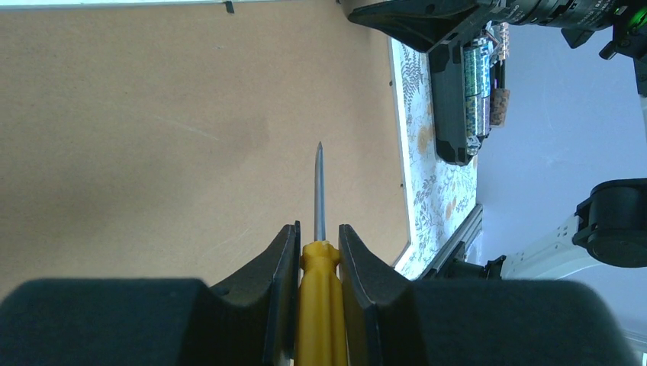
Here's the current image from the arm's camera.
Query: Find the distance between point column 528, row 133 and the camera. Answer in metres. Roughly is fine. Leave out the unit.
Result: 0.81
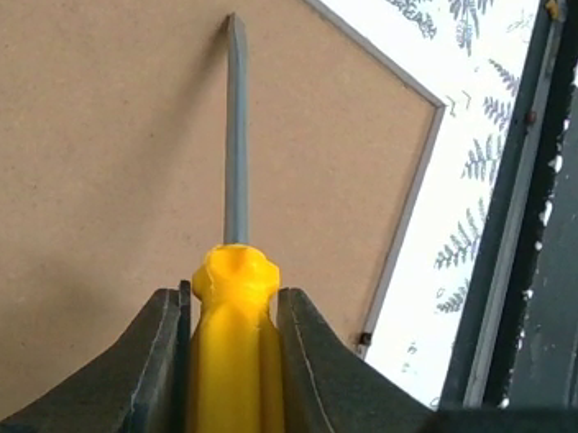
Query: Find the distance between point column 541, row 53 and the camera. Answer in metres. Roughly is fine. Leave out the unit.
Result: 0.34
